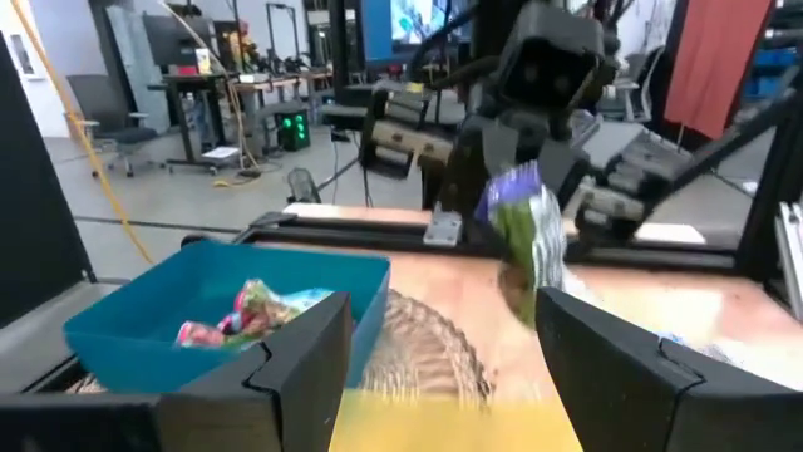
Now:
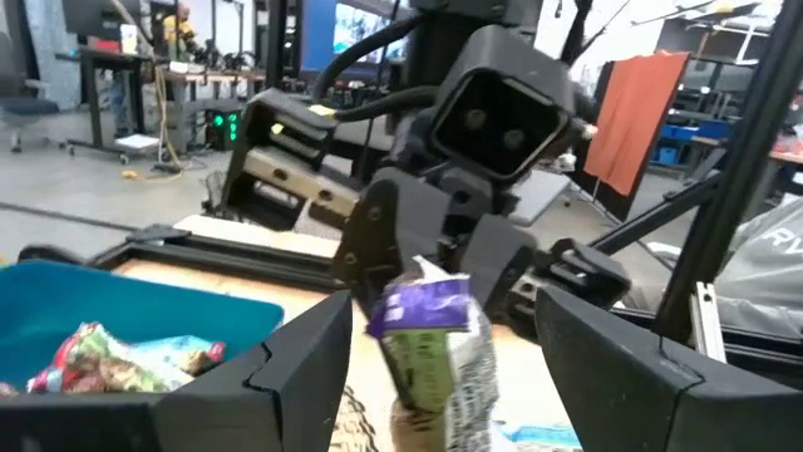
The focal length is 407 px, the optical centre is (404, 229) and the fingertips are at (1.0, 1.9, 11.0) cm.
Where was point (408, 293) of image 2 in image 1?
[501, 184]
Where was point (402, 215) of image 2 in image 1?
[486, 150]
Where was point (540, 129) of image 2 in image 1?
[580, 73]
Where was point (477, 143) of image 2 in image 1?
[534, 90]
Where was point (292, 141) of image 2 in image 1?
[401, 112]
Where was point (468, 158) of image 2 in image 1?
[528, 103]
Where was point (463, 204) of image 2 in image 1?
[529, 137]
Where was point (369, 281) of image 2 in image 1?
[469, 203]
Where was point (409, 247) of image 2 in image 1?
[496, 171]
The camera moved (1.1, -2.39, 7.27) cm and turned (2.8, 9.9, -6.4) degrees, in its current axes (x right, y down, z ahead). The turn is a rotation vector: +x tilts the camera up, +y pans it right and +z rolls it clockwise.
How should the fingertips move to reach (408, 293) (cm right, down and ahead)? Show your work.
In image 1: (501, 184)
Lens distortion: small
Corrected for the turn = (501, 184) rotated by (-2.8, -9.9, 6.4) degrees = (432, 212)
Shift in y = 212 - 293 = -81 px
Pixels from centre = 212 - 229 = -17 px
Depth = (focal length * move down - pixels from centre * move ahead) / shift = (407 * (-2.39) - (-17) * 7.27) / (-81) = (-972.73 - (-123.59)) / (-81) = -849.14 / (-81) = 10.5 cm
Right of the camera = (x - centre x) * depth / focal length = (408 - 404) * 10.5 / 407 = 0.1 cm
Down from the camera = (y - centre y) * depth / focal length = (293 - 229) * 10.5 / 407 = 1.7 cm
Offset = (right, down, depth) - fingertips = (0.1, 1.7, 10.5) - (1.0, 1.9, 11.0) = (-0.9, -0.2, -0.5) cm
If I closed now, would that point be between the fingertips? yes
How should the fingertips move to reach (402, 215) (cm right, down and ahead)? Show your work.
In image 1: (486, 150)
Lens distortion: small
Corrected for the turn = (486, 150) rotated by (-2.8, -9.9, 6.4) degrees = (421, 177)
Shift in y = 177 - 215 = -38 px
Pixels from centre = 177 - 229 = -52 px
Depth = (focal length * move down - pixels from centre * move ahead) / shift = (407 * (-2.39) - (-52) * 7.27) / (-38) = (-972.73 - (-378.04)) / (-38) = -594.69 / (-38) = 15.6 cm
Right of the camera = (x - centre x) * depth / focal length = (402 - 404) * 15.6 / 407 = -0.1 cm
Down from the camera = (y - centre y) * depth / focal length = (215 - 229) * 15.6 / 407 = -0.5 cm
Offset = (right, down, depth) - fingertips = (-0.1, -0.5, 15.6) - (1.0, 1.9, 11.0) = (-1.1, -2.4, 4.6) cm
If I closed now, would that point be between the fingertips? no
